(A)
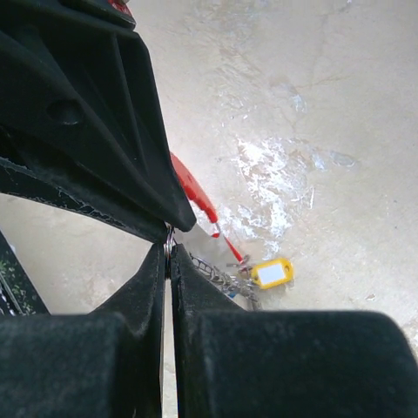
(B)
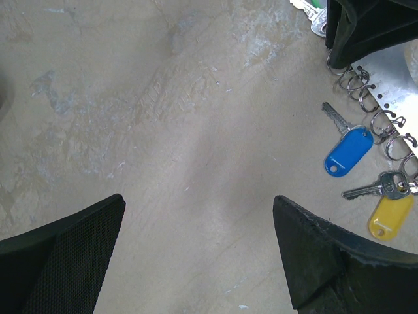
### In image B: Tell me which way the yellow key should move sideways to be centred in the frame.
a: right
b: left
b: left

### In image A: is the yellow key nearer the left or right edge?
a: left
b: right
b: right

